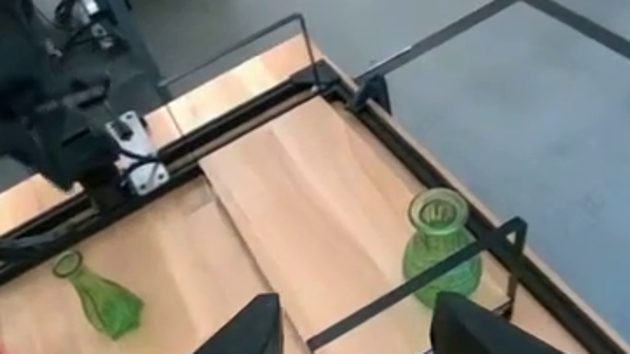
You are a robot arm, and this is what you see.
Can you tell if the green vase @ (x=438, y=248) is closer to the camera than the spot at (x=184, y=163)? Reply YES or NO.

YES

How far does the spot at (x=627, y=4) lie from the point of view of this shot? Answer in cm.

223.2

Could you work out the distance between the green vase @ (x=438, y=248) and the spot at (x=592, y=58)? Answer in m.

1.867

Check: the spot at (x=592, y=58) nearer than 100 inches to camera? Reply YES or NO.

YES

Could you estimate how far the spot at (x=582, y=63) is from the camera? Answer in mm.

2071

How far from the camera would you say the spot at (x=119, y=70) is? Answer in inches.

93.0

